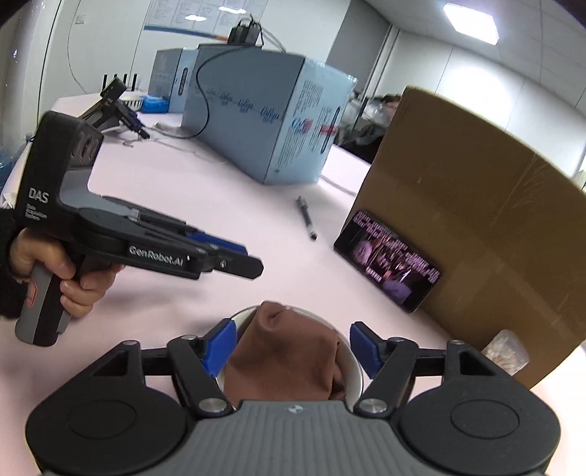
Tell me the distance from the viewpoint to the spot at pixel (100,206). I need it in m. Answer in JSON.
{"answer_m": 0.156}
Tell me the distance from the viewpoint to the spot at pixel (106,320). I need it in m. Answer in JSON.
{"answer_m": 0.207}
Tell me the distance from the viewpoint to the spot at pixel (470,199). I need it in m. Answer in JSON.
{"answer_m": 0.294}
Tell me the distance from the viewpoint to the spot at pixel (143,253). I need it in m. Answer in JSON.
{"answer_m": 0.135}
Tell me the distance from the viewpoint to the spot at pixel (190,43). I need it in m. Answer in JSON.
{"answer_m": 1.838}
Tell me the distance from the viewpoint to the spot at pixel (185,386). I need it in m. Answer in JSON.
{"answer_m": 0.062}
